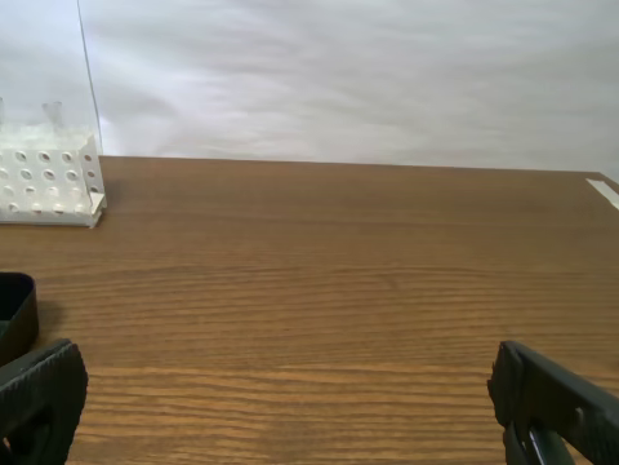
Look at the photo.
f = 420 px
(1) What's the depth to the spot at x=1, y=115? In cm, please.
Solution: 54.0
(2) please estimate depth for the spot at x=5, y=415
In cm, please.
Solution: 6.8
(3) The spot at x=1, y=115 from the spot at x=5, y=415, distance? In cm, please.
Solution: 62.2
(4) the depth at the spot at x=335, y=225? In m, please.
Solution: 0.483
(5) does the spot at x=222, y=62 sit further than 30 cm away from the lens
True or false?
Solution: true
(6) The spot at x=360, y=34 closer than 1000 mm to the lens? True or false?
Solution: true
